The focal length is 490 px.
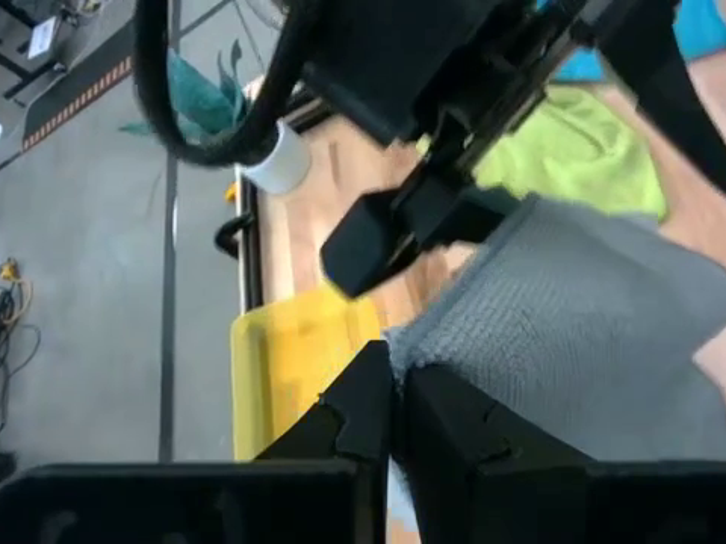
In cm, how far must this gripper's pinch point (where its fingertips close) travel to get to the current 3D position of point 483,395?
3.4

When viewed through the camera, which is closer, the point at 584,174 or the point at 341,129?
the point at 584,174

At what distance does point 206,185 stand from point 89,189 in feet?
3.423

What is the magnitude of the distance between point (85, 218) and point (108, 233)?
12.37 inches

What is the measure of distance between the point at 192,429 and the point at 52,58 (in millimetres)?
3487

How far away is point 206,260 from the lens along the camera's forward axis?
2.134 meters

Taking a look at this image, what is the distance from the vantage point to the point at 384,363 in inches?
3.61

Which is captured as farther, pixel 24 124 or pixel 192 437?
pixel 24 124

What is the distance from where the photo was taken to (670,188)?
19.53 inches

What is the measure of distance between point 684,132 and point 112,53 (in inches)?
160.51

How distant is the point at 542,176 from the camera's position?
0.560 meters

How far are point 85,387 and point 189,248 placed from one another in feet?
2.708

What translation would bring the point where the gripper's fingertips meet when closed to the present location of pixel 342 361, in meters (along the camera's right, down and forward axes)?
(-0.032, 0.091, 0.496)

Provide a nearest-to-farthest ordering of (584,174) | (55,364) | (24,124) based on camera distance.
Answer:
(584,174)
(55,364)
(24,124)

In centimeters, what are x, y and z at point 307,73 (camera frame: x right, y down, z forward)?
(-1.5, -5.4, 13.2)

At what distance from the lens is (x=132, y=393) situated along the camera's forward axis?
2067 millimetres

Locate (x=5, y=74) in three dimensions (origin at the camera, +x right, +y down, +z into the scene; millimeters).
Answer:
(-3020, -1665, 4009)

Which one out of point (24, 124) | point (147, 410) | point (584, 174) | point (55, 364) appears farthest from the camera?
point (24, 124)

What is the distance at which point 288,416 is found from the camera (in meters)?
0.615

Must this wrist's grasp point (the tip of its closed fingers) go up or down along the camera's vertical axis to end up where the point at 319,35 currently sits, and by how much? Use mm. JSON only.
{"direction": "up", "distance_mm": 81}

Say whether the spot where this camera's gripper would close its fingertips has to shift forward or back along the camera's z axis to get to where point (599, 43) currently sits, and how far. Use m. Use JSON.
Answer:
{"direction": "forward", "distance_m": 0.032}

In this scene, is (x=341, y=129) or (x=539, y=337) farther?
(x=341, y=129)

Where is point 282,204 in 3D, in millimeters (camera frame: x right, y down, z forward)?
(-127, -104, 760)

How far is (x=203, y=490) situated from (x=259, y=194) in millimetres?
789

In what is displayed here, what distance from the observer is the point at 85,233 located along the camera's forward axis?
2.730 metres

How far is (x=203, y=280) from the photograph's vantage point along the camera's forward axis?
2.100 meters

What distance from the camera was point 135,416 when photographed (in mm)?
2006
